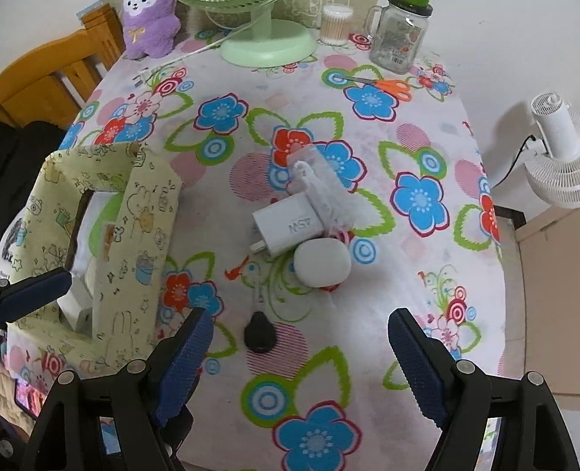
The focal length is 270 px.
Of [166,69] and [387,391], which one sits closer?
[387,391]

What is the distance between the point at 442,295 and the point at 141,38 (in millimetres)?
649

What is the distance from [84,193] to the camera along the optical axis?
275 mm

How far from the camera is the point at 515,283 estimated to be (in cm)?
97.9

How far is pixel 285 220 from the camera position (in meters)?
0.26

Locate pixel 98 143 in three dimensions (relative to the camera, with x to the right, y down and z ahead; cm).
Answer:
(-30.9, -14.9, 33.1)

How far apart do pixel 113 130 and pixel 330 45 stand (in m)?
0.41

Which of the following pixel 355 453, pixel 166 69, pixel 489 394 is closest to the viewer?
pixel 489 394

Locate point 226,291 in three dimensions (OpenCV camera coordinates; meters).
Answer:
(-0.063, 0.056, 0.258)

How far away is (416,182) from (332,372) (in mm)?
240

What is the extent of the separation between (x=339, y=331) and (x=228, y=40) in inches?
19.49

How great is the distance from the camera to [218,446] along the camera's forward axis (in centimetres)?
20.1

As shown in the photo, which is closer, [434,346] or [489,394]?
[489,394]

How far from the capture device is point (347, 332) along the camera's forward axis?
24.4 cm

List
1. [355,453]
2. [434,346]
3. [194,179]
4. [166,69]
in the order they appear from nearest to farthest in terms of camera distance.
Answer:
1. [434,346]
2. [355,453]
3. [194,179]
4. [166,69]

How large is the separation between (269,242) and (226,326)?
9.3cm

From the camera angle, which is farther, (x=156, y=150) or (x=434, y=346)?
(x=156, y=150)

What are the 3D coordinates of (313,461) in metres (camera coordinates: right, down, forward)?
(0.021, 0.225, 0.196)

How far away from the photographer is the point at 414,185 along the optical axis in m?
0.30

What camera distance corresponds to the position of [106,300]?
0.16 metres

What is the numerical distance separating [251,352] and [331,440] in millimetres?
122

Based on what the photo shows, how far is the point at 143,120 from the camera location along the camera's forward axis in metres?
0.34

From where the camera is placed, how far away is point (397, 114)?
34.3 centimetres
